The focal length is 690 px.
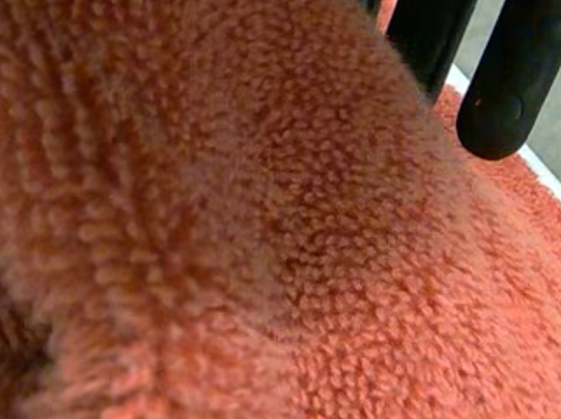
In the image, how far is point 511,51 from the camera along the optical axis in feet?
0.40

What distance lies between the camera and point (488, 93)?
4.94 inches

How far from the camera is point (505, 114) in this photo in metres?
0.12

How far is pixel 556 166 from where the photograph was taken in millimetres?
649
